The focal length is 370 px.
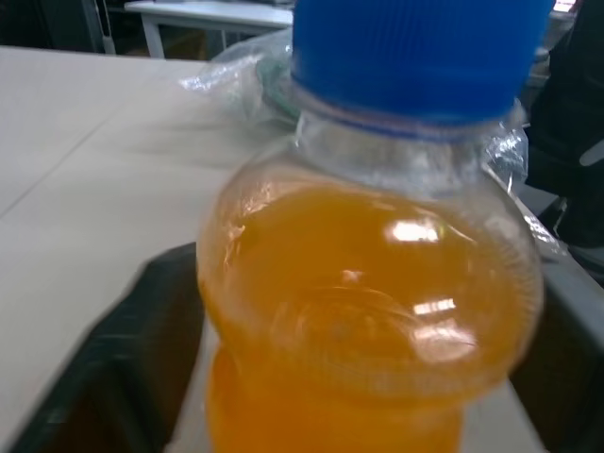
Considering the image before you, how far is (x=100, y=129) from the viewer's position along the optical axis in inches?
13.80

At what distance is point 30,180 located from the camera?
270mm

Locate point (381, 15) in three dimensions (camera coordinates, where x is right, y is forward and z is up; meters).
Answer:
(0.015, 0.071, 0.041)

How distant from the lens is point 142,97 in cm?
42.0

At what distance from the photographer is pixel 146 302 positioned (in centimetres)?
6.5

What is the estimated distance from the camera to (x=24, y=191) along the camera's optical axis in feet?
0.845

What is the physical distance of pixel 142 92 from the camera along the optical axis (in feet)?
1.427

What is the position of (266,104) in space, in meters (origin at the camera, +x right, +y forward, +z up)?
(-0.033, 0.354, 0.117)

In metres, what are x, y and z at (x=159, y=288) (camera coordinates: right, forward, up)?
(-0.026, 0.068, -0.011)

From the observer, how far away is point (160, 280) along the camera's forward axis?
0.229 ft

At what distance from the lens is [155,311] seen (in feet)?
0.212

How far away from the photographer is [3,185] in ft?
0.856
